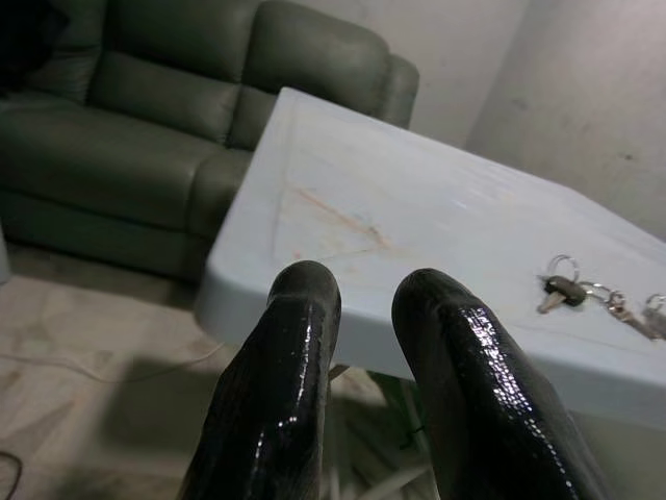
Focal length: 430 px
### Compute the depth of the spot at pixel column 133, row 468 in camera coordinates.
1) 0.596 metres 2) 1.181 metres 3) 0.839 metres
3) 0.839 metres

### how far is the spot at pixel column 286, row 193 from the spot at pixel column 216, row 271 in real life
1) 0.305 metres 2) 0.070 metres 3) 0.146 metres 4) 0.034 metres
3) 0.146 metres

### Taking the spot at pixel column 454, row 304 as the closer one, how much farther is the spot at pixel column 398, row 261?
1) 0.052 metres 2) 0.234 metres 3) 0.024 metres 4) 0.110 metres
2) 0.234 metres

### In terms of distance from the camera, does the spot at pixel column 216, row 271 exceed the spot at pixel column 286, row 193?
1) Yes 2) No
2) No

